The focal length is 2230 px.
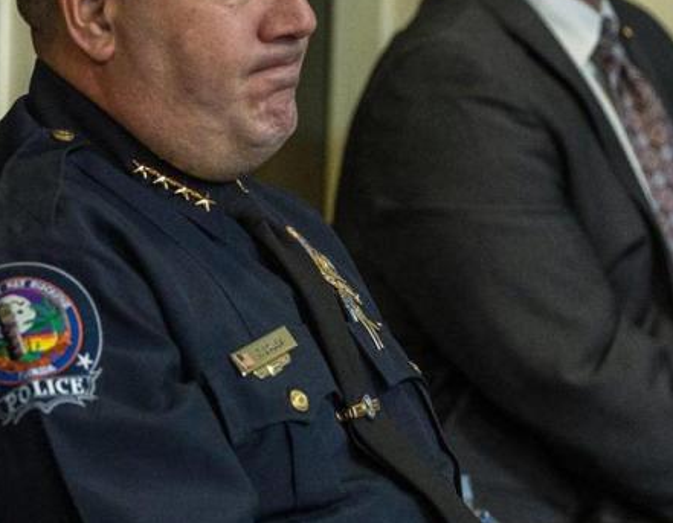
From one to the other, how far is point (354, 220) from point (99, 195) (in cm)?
85

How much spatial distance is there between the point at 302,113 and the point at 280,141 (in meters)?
1.20

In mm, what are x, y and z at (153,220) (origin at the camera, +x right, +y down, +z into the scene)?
(-155, -35, 1896)

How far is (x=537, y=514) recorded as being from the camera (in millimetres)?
2638

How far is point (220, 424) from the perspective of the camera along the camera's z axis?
181cm

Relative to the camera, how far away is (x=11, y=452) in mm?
1720

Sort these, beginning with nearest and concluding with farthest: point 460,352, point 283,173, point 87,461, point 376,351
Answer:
point 87,461, point 376,351, point 460,352, point 283,173

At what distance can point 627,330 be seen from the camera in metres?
2.66

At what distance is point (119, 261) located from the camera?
5.98 feet

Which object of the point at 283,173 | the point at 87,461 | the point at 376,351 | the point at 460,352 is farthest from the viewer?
the point at 283,173

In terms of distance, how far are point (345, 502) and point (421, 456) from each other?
15cm

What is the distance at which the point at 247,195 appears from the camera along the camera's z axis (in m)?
2.06

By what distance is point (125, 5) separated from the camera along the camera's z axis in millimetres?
1964

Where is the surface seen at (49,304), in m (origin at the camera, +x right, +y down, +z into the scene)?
(-0.22, 0.03, 1.75)

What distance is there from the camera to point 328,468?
1.88m

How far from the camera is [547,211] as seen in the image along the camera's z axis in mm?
2644

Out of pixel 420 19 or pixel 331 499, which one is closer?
pixel 331 499

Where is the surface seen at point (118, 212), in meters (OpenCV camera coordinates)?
(-0.18, -0.04, 1.86)

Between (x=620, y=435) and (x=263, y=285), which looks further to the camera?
(x=620, y=435)

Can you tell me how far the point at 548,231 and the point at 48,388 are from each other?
3.39 ft

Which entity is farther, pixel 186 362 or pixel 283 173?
pixel 283 173

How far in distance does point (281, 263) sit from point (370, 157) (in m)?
0.74

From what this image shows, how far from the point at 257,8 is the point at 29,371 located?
45cm
